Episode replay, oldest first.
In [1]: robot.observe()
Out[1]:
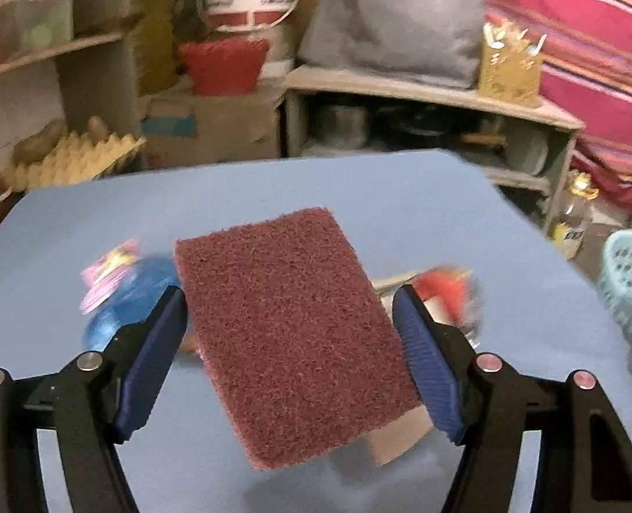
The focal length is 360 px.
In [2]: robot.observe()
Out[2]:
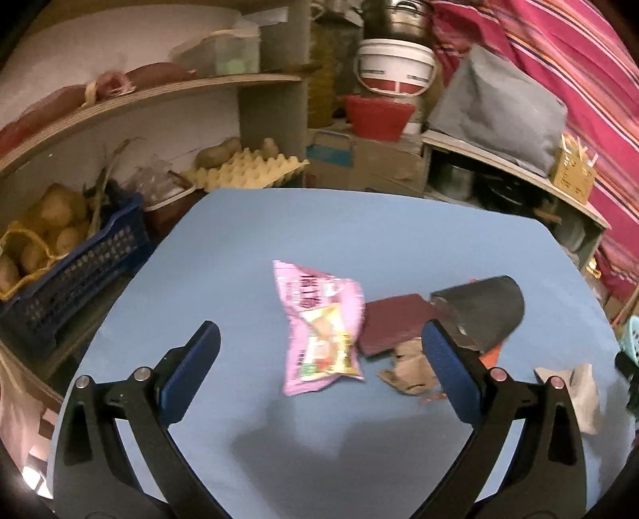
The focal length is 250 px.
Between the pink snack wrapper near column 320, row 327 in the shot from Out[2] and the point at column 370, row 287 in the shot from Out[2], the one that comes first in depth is the pink snack wrapper near column 320, row 327 in the shot from Out[2].
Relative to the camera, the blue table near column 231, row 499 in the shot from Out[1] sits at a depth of 18 cm.
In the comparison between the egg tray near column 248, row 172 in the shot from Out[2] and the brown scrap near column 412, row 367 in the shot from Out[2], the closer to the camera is the brown scrap.
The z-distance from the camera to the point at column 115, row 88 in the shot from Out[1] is 68 cm.
